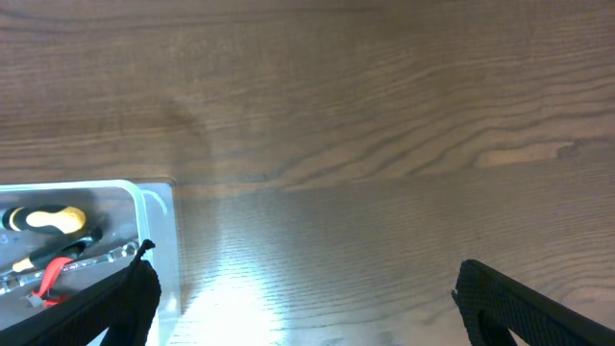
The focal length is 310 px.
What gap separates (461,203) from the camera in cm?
36.2

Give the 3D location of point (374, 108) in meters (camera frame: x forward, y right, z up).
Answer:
(0.352, 0.079, 0.072)

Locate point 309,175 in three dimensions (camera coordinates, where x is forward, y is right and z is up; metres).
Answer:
(0.354, 0.006, -0.004)

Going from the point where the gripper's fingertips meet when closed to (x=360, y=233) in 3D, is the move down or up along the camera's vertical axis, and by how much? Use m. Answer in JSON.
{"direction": "down", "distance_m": 0.036}

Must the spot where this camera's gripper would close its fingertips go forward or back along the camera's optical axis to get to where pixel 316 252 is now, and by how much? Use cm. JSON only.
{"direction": "forward", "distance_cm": 26.4}

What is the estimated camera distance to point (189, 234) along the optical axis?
353 mm

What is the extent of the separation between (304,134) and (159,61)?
17.8 cm

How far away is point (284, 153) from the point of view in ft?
1.153

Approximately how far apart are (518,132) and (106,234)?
0.487 m

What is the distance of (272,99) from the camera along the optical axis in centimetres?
34.8

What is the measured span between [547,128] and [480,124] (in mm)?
80

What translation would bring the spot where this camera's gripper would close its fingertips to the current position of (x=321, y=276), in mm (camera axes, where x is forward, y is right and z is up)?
(266, 20, -86)

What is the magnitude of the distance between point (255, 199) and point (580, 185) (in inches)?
15.11

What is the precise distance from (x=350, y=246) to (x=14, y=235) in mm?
377

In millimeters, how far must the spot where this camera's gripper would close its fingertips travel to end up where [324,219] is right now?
264

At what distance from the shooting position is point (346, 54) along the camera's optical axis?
1.142 feet

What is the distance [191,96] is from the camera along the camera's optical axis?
345mm

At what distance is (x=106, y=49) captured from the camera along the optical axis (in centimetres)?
33.8

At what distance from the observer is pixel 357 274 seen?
36.2 cm

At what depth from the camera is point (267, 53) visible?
34.5 cm

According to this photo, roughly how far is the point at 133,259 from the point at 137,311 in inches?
12.12

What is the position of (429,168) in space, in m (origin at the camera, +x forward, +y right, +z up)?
(0.358, 0.143, 0.004)
